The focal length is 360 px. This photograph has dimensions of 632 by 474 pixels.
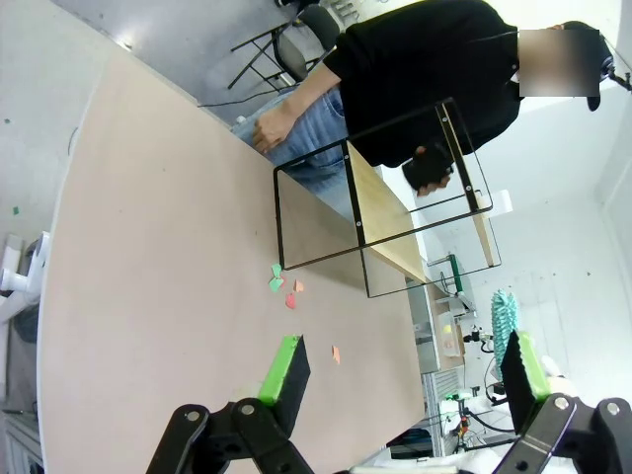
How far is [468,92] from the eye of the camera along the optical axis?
0.795m

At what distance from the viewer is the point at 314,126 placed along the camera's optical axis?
90.6 cm

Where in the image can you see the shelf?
(395,201)

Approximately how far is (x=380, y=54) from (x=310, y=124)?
10.21 inches

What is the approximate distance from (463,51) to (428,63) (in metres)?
0.098

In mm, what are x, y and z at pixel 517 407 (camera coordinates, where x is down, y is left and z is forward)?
(53, -69, 95)

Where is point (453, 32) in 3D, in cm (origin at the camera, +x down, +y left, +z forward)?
(-51.6, -35.4, 71.4)

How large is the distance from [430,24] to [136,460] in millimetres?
1005

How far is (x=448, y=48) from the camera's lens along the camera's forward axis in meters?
0.738

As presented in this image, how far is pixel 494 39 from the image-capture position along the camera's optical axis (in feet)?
2.312

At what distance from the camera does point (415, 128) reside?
0.888 meters

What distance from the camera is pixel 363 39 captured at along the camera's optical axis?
0.763m

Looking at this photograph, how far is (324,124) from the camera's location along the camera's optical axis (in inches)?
35.48

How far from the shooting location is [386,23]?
745mm
